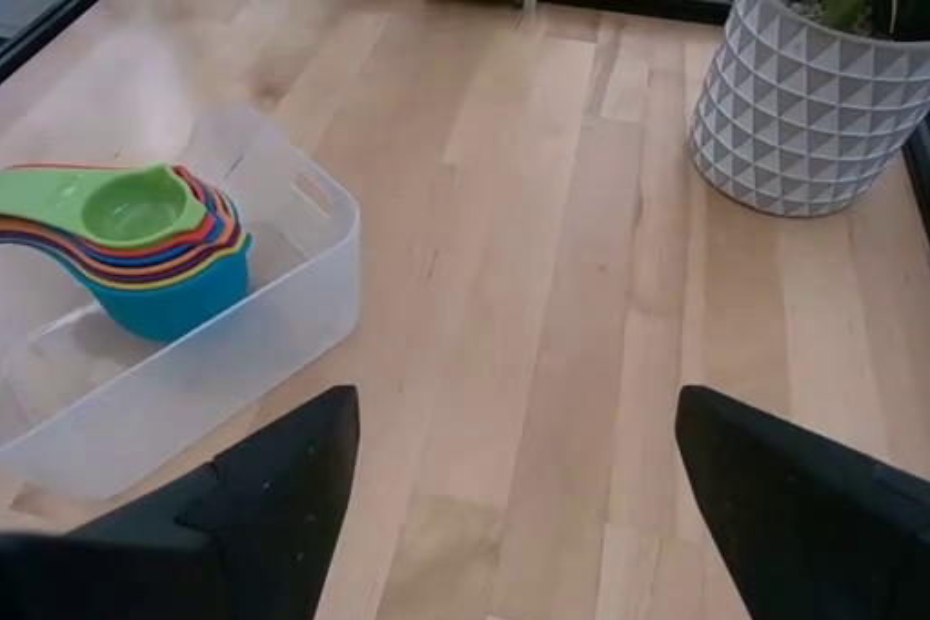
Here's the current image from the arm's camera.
If you cropped rows off the bottom of the photo one at a time, which of the green measuring cup or the potted plant would disappear first?
Answer: The green measuring cup.
After turning the printed photo 180 degrees, which side of the potted plant is the green measuring cup on, right or left?
Answer: Right.
Were the green measuring cup swapped with the potted plant, would the green measuring cup move toward the right side of the frame?
Answer: Yes.
If the photo were a map with north at the top, would the green measuring cup be north of the potted plant?
Answer: No.
